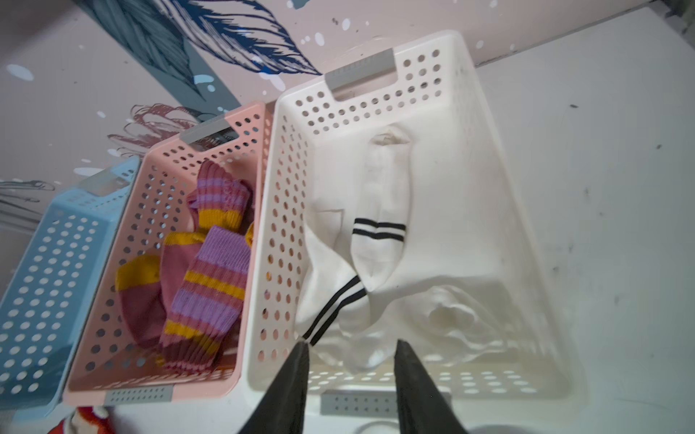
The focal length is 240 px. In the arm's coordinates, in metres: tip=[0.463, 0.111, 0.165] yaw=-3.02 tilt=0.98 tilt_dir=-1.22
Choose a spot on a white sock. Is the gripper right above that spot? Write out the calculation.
White sock: pixel (377, 240)
Spot straight below the gripper: (403, 352)
Error right in the image ~ -0.014 m
Error up in the image ~ 0.095 m
Image right, in the arm's axes = (cos(yaw), sin(yaw)) = (cos(-3.02), sin(-3.02)) = (-0.993, -0.121)
Image up, in the arm's axes = (-sin(yaw), cos(yaw)) = (0.121, -0.993)
Move = error right * image right + error up * image up = -0.014 * (-0.993, -0.121) + 0.095 * (0.121, -0.993) = (0.025, -0.093) m
Goal = tip + move = (0.463, 0.111) + (0.025, -0.093) = (0.488, 0.018) m
Distance to move = sqrt(0.025**2 + (-0.093)**2) = 0.096 m
Lined up (within 0.02 m)? 0.096 >= 0.02, so no
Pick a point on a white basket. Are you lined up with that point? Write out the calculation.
White basket: pixel (469, 245)
Spot straight below the gripper: (403, 352)
Error right in the image ~ 0.072 m
Error up in the image ~ 0.087 m
Image right, in the arm's axes = (cos(yaw), sin(yaw)) = (cos(-3.02), sin(-3.02)) = (-0.993, -0.121)
Image up, in the arm's axes = (-sin(yaw), cos(yaw)) = (0.121, -0.993)
Move = error right * image right + error up * image up = 0.072 * (-0.993, -0.121) + 0.087 * (0.121, -0.993) = (-0.061, -0.095) m
Goal = tip + move = (0.463, 0.111) + (-0.061, -0.095) = (0.402, 0.016) m
Distance to move = sqrt((-0.061)**2 + (-0.095)**2) = 0.113 m
Lined up (within 0.02 m)? 0.113 >= 0.02, so no
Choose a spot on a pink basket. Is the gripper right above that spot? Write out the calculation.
Pink basket: pixel (117, 374)
Spot straight below the gripper: (403, 352)
Error right in the image ~ -0.307 m
Error up in the image ~ -0.022 m
Image right, in the arm's axes = (cos(yaw), sin(yaw)) = (cos(-3.02), sin(-3.02)) = (-0.993, -0.121)
Image up, in the arm's axes = (-sin(yaw), cos(yaw)) = (0.121, -0.993)
Move = error right * image right + error up * image up = -0.307 * (-0.993, -0.121) + (-0.022) * (0.121, -0.993) = (0.302, 0.059) m
Goal = tip + move = (0.463, 0.111) + (0.302, 0.059) = (0.765, 0.170) m
Distance to move = sqrt(0.302**2 + 0.059**2) = 0.308 m
Lined up (within 0.02 m)? 0.308 >= 0.02, so no
